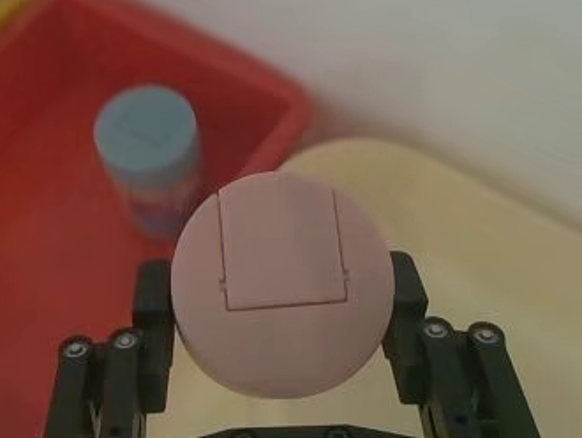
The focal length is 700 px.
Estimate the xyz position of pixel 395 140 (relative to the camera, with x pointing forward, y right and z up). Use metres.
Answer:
(0.357, 0.053, 0.041)

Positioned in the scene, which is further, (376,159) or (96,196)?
(96,196)

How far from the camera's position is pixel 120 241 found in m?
0.382

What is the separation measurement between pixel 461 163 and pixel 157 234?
162 mm

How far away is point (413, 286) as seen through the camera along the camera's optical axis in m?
0.166

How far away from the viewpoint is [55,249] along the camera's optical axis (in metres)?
0.382

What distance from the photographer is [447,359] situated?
0.501 feet

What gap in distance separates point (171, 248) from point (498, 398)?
0.851 ft

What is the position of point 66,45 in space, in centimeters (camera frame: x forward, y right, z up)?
(41.0, -13.8, 10.7)

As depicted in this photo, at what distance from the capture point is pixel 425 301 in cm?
16.3

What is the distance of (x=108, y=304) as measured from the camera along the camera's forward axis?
1.196ft

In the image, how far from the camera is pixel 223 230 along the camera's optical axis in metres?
0.161

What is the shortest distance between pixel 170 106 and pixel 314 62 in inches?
3.06

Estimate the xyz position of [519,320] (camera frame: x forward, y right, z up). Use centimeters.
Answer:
(36.2, 11.4, -5.0)

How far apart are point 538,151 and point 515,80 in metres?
0.039

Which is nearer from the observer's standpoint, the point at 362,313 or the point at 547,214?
the point at 362,313

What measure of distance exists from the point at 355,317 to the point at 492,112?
0.180 metres

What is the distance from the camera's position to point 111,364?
147 millimetres

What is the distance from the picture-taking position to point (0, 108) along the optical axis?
38.9 cm

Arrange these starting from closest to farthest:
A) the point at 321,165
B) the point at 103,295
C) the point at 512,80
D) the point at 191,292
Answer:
the point at 191,292
the point at 512,80
the point at 321,165
the point at 103,295

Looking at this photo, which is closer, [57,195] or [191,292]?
[191,292]

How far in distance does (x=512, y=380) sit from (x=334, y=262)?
4.4 cm

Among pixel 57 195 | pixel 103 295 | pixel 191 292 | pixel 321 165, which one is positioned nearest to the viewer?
pixel 191 292
